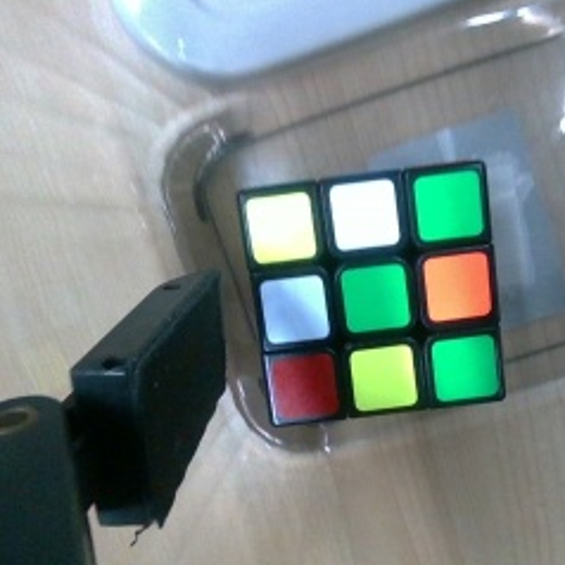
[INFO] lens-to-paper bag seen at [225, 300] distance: No paper bag in this image
